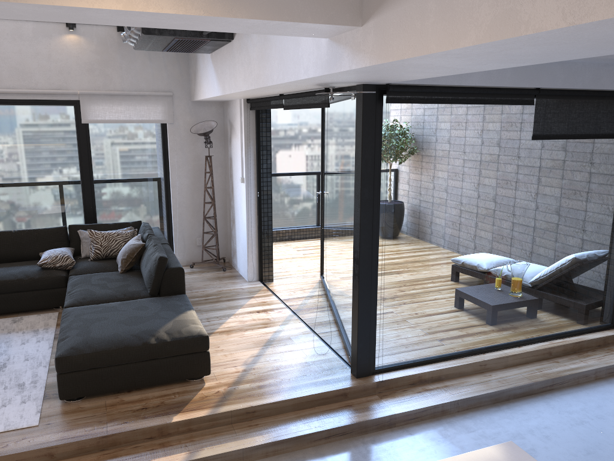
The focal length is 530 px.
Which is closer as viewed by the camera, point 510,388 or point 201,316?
point 510,388

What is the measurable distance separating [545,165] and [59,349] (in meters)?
3.78

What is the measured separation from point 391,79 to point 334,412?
7.12 feet

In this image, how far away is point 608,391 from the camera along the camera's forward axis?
4.08 metres

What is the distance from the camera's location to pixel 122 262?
17.1 feet

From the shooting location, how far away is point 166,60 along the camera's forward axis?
20.6ft

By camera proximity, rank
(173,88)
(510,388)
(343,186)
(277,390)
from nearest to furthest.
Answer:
(277,390) < (510,388) < (343,186) < (173,88)

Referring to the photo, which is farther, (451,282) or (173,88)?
(173,88)

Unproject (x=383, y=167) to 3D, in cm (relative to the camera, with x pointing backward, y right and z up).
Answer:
(-362, 52, 48)

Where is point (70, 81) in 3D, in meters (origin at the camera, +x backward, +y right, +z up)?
(-5.96, -2.65, 1.75)

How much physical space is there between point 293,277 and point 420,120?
127 inches

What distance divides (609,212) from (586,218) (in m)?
0.27

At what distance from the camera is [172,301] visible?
4391mm

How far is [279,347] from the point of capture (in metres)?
4.38

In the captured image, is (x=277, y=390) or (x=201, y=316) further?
(x=201, y=316)

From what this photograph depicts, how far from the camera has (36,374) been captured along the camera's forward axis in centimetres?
389

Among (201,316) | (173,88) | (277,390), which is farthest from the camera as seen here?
(173,88)

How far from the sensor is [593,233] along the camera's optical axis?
4.49 meters

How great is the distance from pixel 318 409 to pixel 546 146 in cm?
262

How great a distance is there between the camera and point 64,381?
3452 millimetres

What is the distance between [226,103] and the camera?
6.42 meters

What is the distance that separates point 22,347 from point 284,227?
4.66 m

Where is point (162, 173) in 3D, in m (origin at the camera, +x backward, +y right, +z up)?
(-6.61, -1.79, 0.81)
